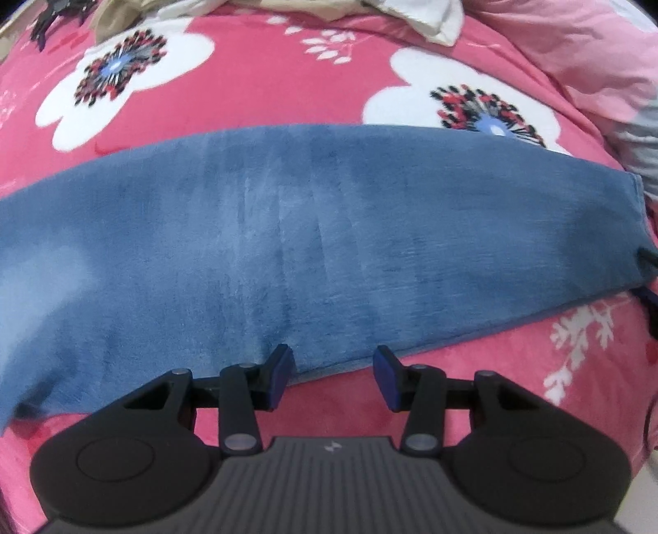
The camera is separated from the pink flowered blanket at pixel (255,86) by 8.0 inches.
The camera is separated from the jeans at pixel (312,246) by 6.6 inches.
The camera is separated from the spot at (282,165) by 7.0 inches.
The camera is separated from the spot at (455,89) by 8.7 inches.
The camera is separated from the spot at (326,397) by 6.2 inches.
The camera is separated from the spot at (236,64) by 8.2 inches.
